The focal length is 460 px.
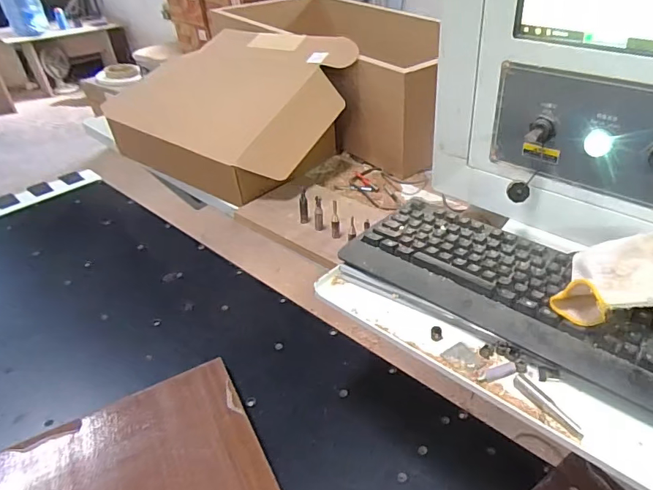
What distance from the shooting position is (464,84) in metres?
0.549

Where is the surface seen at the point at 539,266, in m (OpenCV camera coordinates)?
(0.246, 0.025, 0.496)

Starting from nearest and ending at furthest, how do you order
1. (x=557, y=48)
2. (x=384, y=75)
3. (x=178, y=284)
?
1. (x=557, y=48)
2. (x=384, y=75)
3. (x=178, y=284)

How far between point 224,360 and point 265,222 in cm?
22.0

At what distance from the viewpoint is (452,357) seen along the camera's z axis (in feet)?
1.470

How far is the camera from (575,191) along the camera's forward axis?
506 millimetres

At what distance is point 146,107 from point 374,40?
661 mm

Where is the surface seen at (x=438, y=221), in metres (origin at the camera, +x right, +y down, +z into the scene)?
(0.150, -0.032, 0.590)

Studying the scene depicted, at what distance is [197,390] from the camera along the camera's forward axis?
689mm

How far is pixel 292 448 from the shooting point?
2.000 ft

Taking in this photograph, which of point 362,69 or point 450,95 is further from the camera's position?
point 362,69

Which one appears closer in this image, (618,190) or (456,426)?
(618,190)

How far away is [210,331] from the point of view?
2.636 feet

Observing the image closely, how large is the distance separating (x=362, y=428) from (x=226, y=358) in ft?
0.788

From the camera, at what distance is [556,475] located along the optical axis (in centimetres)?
51.9

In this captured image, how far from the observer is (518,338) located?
1.402 ft

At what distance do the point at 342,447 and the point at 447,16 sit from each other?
558 millimetres

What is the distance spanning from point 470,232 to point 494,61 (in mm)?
204

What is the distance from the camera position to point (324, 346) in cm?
75.8

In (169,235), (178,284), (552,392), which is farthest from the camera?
(169,235)

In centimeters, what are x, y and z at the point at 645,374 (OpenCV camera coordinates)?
(28.3, 11.5, 36.8)

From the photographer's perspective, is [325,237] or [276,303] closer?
[325,237]

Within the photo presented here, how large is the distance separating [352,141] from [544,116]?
0.494 meters
